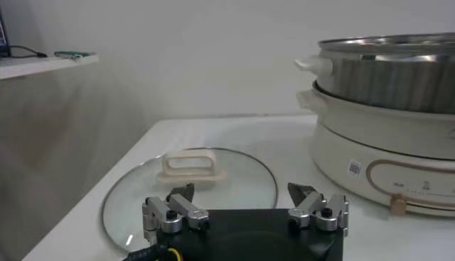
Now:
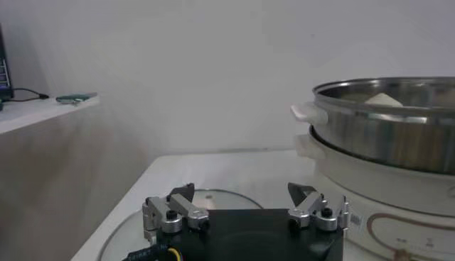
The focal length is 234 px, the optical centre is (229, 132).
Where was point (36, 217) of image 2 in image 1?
[40, 180]
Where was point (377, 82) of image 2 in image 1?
[385, 40]
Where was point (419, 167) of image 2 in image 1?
[423, 108]
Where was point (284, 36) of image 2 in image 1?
out of view
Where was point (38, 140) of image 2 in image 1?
[37, 102]
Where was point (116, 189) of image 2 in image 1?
[117, 153]
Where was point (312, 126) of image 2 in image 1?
[315, 81]
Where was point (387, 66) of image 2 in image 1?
[395, 29]
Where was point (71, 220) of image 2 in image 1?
[74, 184]
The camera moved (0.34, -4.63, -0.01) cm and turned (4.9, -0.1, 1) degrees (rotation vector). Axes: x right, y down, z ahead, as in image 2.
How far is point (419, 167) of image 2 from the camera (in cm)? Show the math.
In image 1: (423, 108)
Lens distortion: small
With the camera's turn undone = (423, 108) rotated by (-4.9, 0.1, -1) degrees = (422, 125)
Parallax in y = 125 − 167 = -42 px
Pixels from centre = 125 − 132 = -7 px
Depth = (focal length × move down − pixels from centre × move ahead) / parallax = (234 × (-4.63) − (-7) × (-0.01)) / (-42) = (-1083.42 − 0.07) / (-42) = -1083.49 / (-42) = 25.8 cm
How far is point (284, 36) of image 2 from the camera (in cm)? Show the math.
In image 1: out of view, so can't triangulate
Depth by eye ≈ 61.7 cm
